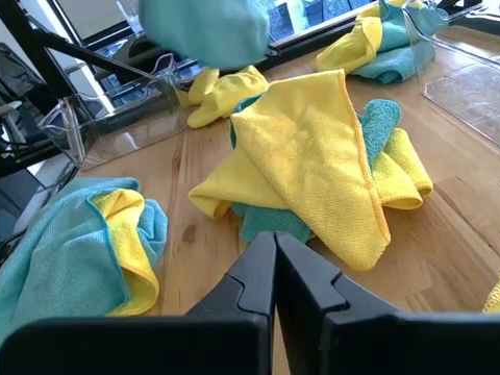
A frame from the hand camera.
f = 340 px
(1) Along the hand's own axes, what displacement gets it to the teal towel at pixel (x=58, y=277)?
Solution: 6.7 in to the left, 4.6 in down, 5.7 in forward
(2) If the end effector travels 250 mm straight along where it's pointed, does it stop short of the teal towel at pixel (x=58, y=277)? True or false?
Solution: false
